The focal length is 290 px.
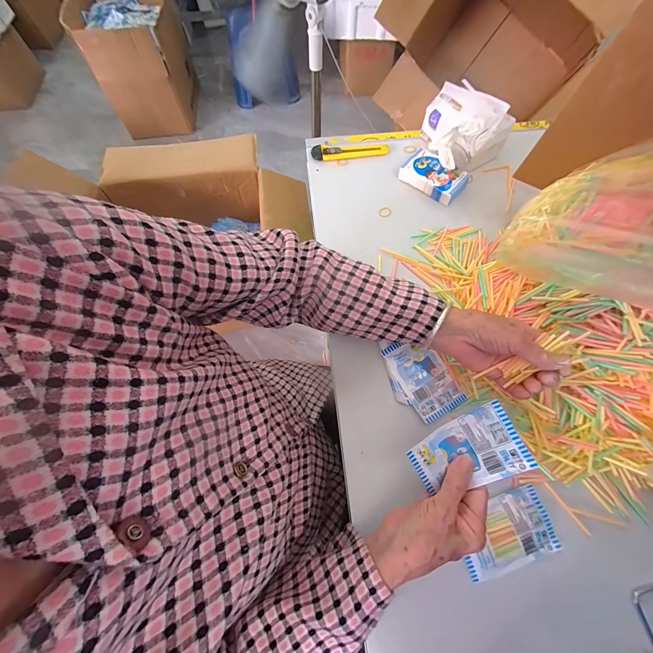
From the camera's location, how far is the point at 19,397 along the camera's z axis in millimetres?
120

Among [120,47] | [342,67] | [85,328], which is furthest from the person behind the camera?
[342,67]

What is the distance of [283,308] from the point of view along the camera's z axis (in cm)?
34.2

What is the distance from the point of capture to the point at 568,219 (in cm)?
40.1

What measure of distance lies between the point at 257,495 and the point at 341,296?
8.43 inches

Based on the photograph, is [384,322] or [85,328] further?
[384,322]

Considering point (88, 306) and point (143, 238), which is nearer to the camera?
point (88, 306)

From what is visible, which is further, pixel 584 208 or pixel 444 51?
pixel 444 51

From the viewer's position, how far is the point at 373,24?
1352 millimetres

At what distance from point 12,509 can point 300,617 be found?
0.257m

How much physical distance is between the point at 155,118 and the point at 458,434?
195.2cm

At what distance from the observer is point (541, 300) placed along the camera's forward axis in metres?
0.380

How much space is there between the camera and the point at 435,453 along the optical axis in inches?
11.47

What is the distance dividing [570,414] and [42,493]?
486mm

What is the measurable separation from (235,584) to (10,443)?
0.174 metres

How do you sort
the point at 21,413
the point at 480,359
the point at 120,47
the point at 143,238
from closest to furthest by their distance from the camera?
the point at 21,413 < the point at 143,238 < the point at 480,359 < the point at 120,47

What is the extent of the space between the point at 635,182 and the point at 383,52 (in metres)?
1.629

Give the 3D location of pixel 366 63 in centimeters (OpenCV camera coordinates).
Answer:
(21.0, -139.0, 152.9)

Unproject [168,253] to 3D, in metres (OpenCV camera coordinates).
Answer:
(-0.115, -0.053, 0.210)

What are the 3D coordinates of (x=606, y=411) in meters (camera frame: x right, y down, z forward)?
(0.329, 0.099, 0.340)

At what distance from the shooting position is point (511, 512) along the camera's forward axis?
32.1cm

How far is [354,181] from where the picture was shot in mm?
552

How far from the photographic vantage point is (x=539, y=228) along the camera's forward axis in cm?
41.1
